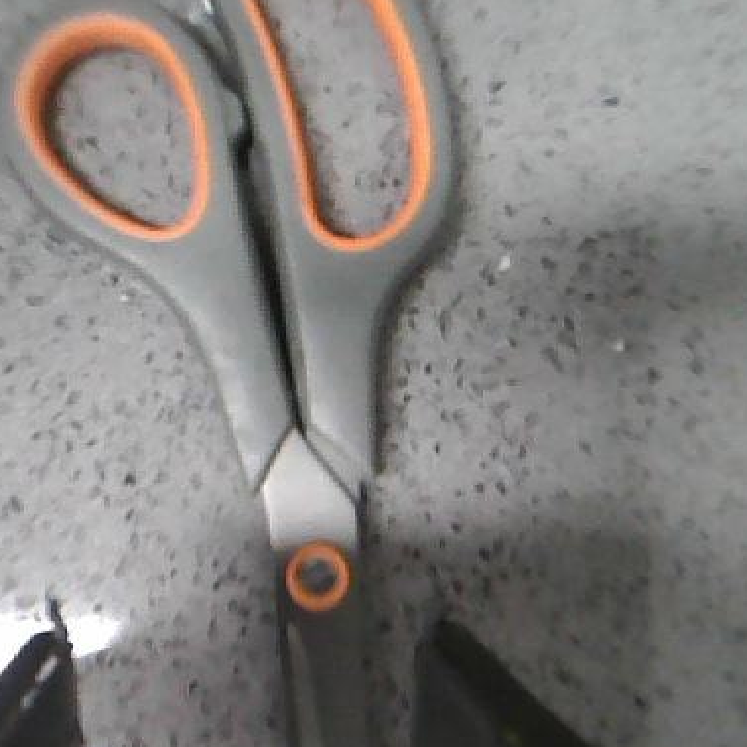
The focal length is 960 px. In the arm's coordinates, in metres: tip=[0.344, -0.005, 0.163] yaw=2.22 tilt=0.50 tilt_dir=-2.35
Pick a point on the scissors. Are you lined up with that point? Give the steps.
Scissors: pixel (288, 330)
Where the gripper would land: (271, 655)
Gap right in the picture ≈ 0.005 m
Gap up in the picture ≈ 0.056 m
Picture right, in the arm's axes = (cos(yaw), sin(yaw)) = (cos(2.22), sin(2.22)) = (-0.605, 0.797)
Picture up, in the arm's axes = (-sin(yaw), cos(yaw)) = (-0.797, -0.605)
Move = gap right × picture right + gap up × picture up = 0.005 × (-0.605, 0.797) + 0.056 × (-0.797, -0.605) = (-0.048, -0.030) m
Goal = tip + move = (0.344, -0.005) + (-0.048, -0.030) = (0.296, -0.035) m
Length of the move = √((-0.048)² + (-0.030)²) = 0.057 m
Lined up (within 0.02 m)? 0.057 ≥ 0.02, so no
